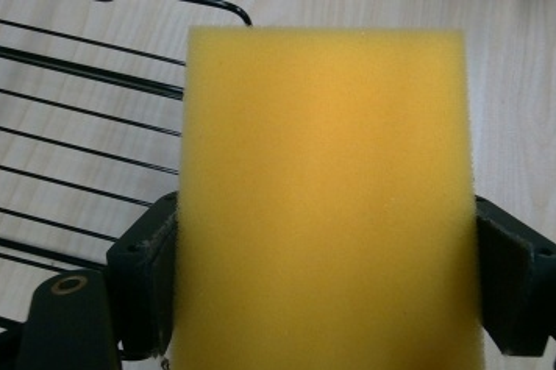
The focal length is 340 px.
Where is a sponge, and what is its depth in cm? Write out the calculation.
Position in the image: (325, 203)
Edge pixels: (180, 200), (472, 200)
Size in the image = 472 − 180 = 292 px
Real size ≈ 6.8 cm
Distance from the camera = focal length × real size ÷ size in the image = 340 × 6.8 ÷ 292 = 7.9 cm
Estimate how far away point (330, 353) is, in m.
0.072
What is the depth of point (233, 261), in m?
0.074
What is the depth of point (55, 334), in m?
0.052
